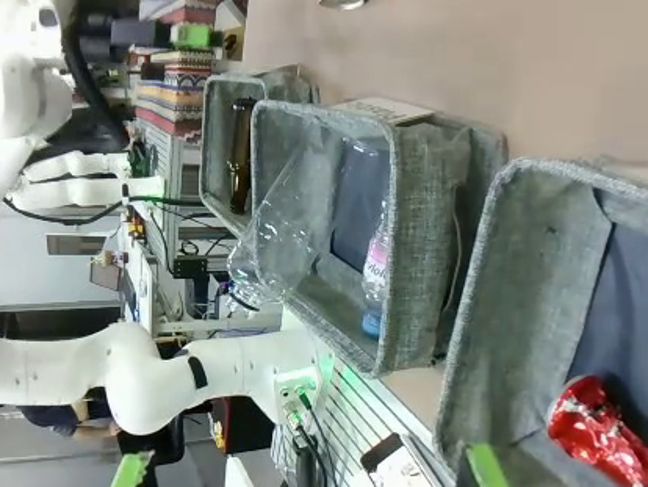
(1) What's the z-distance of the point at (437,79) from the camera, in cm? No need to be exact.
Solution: 52 cm
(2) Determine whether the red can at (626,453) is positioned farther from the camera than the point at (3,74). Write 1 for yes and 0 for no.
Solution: 0
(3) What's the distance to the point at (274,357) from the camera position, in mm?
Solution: 1009 mm
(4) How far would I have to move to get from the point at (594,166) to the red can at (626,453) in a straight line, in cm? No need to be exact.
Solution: 17 cm
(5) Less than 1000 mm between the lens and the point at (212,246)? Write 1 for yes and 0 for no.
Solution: 0
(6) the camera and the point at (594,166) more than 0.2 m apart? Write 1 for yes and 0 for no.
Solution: 1
